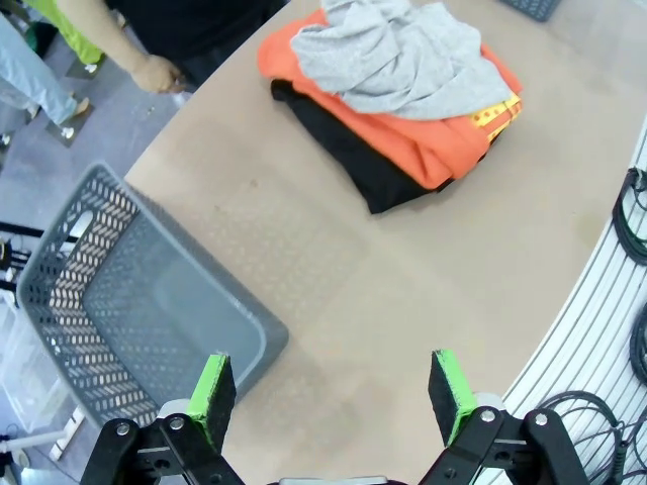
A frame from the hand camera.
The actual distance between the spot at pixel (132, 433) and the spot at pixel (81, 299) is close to 500 mm.
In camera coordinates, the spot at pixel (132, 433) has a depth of 82 mm.
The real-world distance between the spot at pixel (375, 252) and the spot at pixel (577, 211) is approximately 277 mm.
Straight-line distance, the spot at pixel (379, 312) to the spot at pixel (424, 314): 52 mm.
